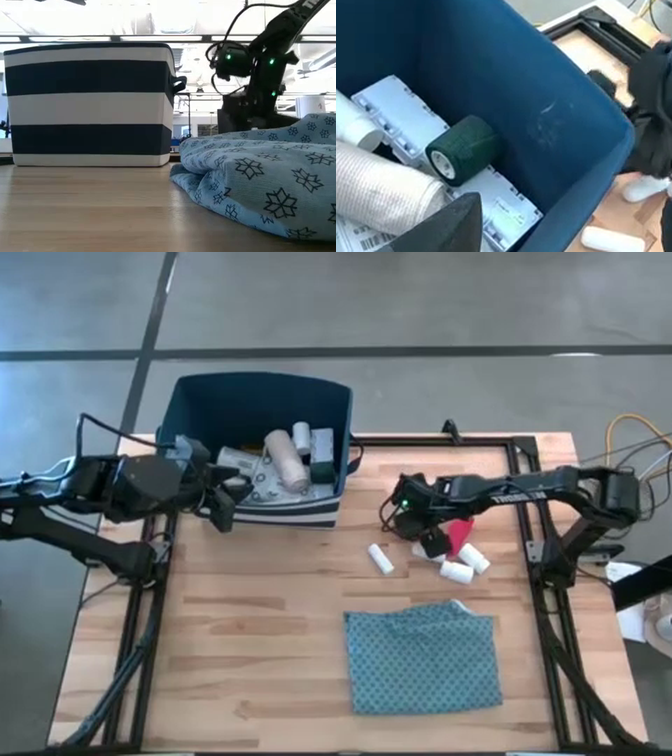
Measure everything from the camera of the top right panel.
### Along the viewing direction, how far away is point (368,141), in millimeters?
397 mm

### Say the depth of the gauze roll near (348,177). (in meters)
0.346 m

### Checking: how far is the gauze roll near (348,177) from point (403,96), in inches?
4.7 in

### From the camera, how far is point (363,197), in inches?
13.2 in

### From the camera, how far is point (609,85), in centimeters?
49.3 cm

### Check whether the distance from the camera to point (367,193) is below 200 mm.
no

